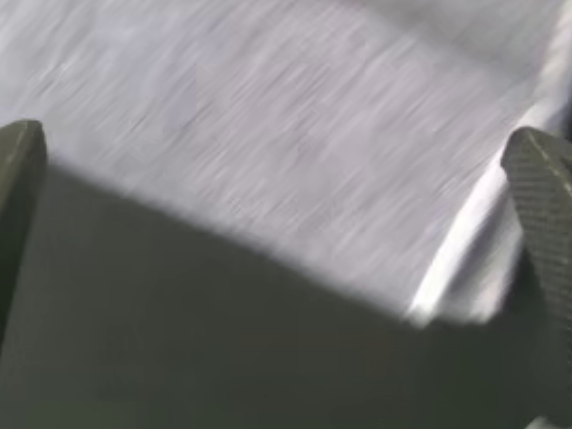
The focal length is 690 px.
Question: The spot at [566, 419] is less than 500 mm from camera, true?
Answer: yes

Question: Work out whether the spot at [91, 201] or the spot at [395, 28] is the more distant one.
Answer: the spot at [91, 201]

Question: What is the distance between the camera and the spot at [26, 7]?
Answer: 261 mm

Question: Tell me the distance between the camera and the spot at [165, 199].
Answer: 250 mm

